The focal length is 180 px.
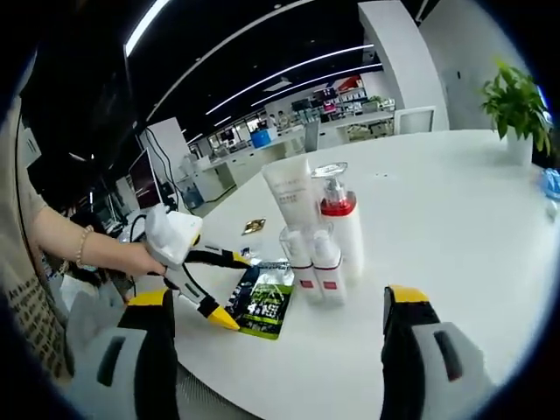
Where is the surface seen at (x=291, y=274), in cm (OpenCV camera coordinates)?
(2.3, 10.9, 29.7)

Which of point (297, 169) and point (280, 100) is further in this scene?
point (280, 100)

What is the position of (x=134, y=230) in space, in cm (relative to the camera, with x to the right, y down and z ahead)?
(-55.9, 8.1, 55.5)

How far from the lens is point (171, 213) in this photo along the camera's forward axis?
0.738ft

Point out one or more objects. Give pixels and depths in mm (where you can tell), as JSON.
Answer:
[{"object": "green plant", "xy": [516, 107]}, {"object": "tall white tube", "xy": [291, 204], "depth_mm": 222}, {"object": "pump bottle", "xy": [339, 223], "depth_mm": 193}, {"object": "sachet", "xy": [261, 304], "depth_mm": 262}, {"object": "white counter", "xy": [455, 201]}]

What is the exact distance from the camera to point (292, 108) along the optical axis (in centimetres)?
495.6

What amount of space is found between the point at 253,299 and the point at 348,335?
0.536 ft

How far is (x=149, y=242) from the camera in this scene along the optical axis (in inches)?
7.89

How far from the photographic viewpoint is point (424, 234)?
0.242m

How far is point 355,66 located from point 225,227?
6033mm

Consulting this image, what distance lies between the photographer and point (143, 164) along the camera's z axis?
1.878 feet

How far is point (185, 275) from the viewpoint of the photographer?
22.9 cm

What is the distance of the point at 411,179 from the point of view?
0.400m

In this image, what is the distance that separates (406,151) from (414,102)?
2.034 meters

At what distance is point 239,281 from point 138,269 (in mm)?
189

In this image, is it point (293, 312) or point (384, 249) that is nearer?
point (293, 312)

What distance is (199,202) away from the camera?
155.43 inches

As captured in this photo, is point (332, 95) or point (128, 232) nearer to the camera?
point (128, 232)
